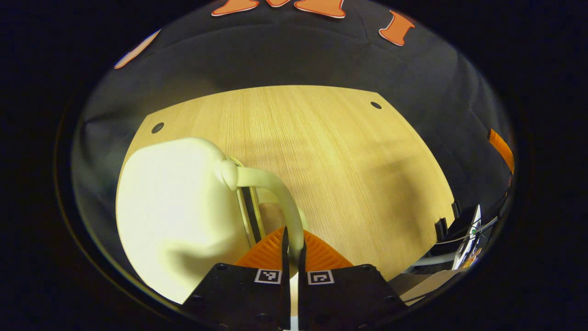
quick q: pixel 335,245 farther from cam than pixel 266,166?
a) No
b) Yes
a) No
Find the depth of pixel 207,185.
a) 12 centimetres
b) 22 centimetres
a) 12 centimetres
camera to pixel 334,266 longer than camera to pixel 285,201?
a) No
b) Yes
a) No
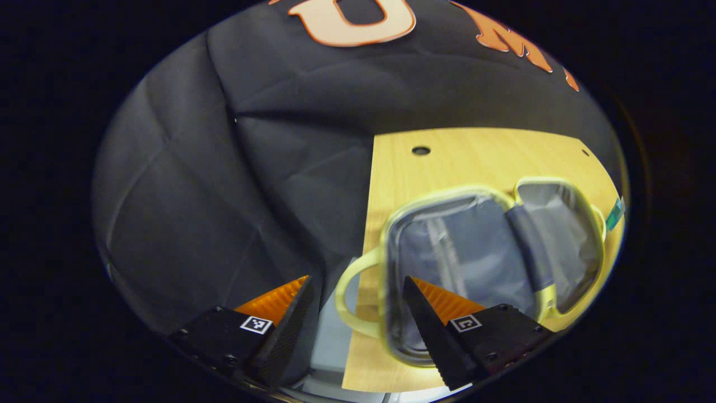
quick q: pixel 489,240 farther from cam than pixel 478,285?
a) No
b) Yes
b) Yes
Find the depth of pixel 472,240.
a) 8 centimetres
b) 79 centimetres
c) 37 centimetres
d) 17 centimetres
d) 17 centimetres
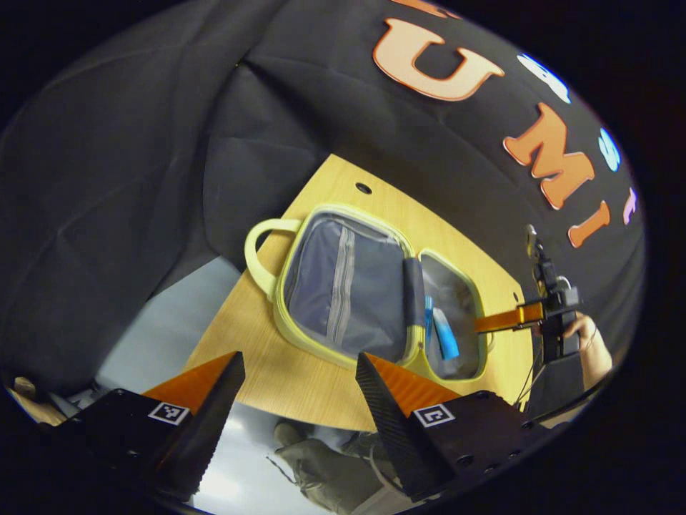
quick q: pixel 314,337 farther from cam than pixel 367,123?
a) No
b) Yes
a) No
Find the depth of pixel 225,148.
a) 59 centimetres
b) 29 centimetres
a) 59 centimetres
